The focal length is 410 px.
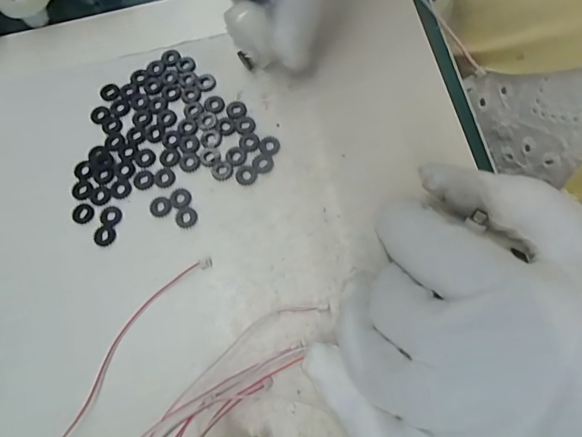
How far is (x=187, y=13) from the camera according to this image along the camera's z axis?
0.24m

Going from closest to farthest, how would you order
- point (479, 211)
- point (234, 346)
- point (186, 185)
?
point (479, 211) → point (234, 346) → point (186, 185)

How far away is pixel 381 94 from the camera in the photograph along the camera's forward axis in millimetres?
216

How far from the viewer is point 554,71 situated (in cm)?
18.1

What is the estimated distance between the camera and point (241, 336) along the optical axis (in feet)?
0.61

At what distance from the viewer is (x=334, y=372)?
0.16 metres

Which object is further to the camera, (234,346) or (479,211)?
(234,346)

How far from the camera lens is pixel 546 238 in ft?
0.46

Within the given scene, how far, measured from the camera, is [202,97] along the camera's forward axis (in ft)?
0.73

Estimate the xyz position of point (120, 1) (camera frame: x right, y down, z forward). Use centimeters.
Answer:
(-10.3, -13.1, 25.1)

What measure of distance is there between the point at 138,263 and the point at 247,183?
0.212 feet

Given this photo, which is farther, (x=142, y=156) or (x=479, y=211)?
(x=142, y=156)

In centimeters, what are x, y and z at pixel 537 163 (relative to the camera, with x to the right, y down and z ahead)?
(12.5, -2.8, 20.7)

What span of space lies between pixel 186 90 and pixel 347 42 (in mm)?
93

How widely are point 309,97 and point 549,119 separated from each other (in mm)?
116

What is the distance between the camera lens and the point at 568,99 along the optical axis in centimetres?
18.0

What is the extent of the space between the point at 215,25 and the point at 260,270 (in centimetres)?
14.6

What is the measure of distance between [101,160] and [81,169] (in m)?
0.01

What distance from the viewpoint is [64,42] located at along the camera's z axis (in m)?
0.24

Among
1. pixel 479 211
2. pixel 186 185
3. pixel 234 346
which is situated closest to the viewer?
pixel 479 211

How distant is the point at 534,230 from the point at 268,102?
0.462 ft

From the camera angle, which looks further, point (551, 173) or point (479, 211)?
point (551, 173)

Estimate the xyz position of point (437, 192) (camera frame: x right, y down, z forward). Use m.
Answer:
(0.054, -0.010, 0.151)
